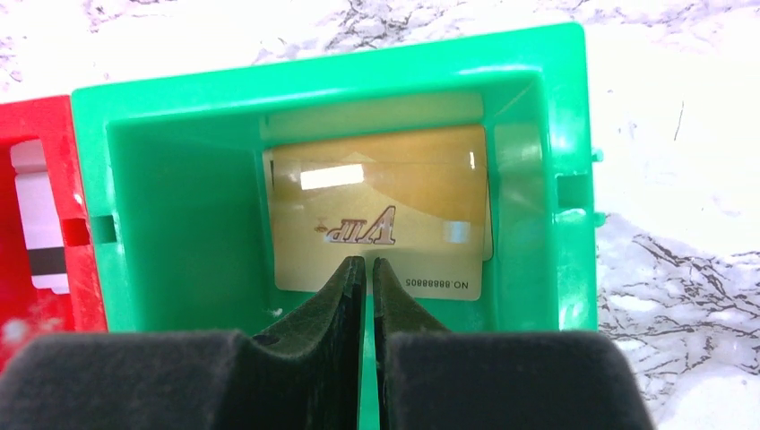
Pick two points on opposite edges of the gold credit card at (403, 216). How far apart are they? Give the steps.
Real size ≈ 8.9 cm
Endpoints: (271, 226), (488, 211)
Size in the image = √((488 − 271)² + (226 − 211)²) = 218 px
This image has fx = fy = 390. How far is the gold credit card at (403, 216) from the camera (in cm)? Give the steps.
Depth = focal length × real size / size in the image = 390 × 8.9 / 218 = 15.9 cm
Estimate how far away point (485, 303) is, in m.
0.160
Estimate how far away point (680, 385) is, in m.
0.158
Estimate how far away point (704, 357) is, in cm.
15.6
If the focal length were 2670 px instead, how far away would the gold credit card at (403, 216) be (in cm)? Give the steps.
Depth = focal length × real size / size in the image = 2670 × 8.9 / 218 = 109.0 cm
